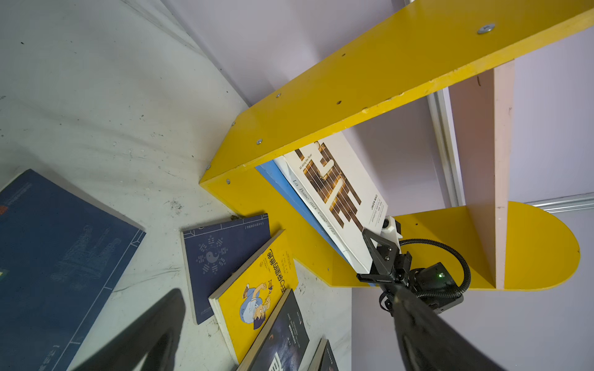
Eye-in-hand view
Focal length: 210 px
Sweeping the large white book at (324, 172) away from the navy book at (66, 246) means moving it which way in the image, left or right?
right

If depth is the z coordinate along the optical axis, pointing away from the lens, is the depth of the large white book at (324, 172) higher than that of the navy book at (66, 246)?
yes

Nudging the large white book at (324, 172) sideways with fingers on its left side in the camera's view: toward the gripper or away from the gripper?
away from the gripper

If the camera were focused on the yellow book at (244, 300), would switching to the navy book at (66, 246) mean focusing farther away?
no

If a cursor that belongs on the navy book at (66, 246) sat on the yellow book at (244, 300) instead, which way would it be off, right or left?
right

